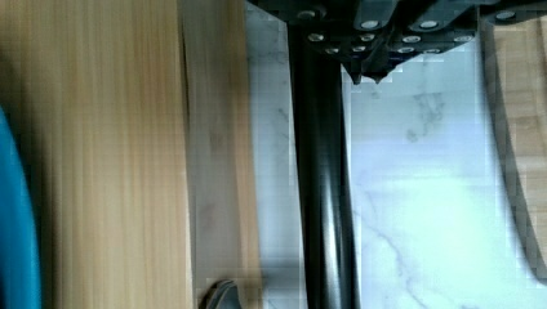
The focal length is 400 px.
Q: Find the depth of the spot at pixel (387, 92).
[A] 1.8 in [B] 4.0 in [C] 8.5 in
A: C
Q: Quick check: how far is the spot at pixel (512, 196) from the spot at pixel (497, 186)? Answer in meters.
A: 0.009 m
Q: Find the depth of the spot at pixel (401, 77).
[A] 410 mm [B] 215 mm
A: B
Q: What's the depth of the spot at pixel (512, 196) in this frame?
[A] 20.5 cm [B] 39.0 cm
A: A
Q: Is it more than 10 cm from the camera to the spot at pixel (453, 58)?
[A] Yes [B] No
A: A
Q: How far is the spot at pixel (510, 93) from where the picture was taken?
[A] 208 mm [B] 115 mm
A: A
